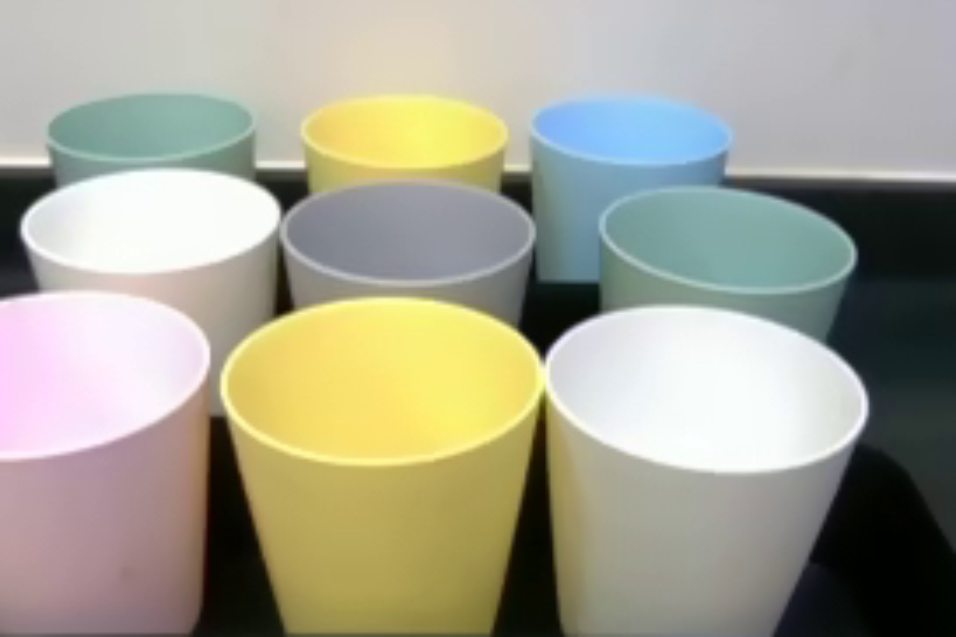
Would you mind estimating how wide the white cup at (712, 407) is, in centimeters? 6.3
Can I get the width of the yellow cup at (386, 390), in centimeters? 6.2
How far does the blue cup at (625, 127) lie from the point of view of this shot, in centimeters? 43.9
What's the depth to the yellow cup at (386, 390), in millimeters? 296
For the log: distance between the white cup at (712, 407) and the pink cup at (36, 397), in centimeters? 17.1
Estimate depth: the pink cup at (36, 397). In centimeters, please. 27.7
